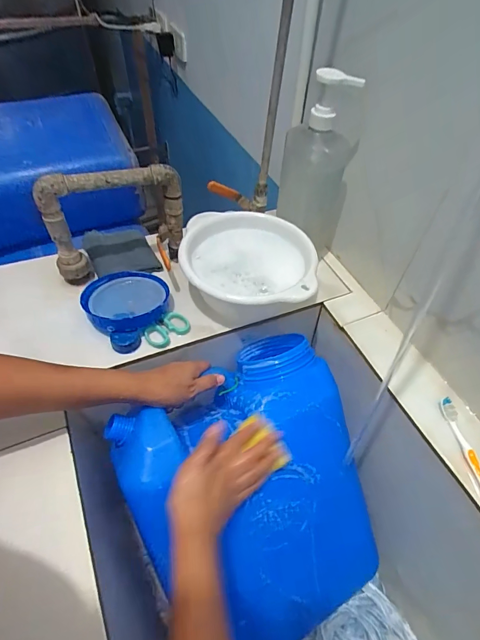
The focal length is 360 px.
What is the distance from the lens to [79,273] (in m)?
0.59

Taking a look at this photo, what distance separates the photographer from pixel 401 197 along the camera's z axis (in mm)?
584

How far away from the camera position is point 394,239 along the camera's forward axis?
0.61 meters

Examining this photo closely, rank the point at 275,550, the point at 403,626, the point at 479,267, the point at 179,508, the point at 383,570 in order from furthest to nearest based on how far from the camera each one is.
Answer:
1. the point at 383,570
2. the point at 403,626
3. the point at 275,550
4. the point at 479,267
5. the point at 179,508

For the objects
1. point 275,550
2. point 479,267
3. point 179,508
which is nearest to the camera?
point 179,508

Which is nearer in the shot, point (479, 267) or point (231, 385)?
point (479, 267)

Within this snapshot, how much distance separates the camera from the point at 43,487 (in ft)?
1.40

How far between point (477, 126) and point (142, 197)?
634 mm

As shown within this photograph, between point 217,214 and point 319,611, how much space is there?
62.2cm

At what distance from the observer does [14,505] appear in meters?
0.41

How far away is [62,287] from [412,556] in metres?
0.74

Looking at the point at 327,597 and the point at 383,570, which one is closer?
the point at 327,597

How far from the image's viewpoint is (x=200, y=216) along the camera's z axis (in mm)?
599

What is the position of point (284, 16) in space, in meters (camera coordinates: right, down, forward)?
(0.055, -0.361, 0.458)

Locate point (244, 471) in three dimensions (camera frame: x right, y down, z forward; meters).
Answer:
(0.006, 0.179, 0.417)

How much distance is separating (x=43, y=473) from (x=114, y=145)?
639mm

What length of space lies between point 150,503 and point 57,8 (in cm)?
186.0

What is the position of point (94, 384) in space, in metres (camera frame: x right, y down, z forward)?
(-0.158, 0.073, 0.405)

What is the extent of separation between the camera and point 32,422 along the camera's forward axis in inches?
17.52

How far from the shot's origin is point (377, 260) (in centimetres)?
63.2

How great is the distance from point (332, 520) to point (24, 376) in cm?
44.0

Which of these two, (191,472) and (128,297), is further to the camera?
(128,297)

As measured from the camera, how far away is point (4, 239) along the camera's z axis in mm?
813
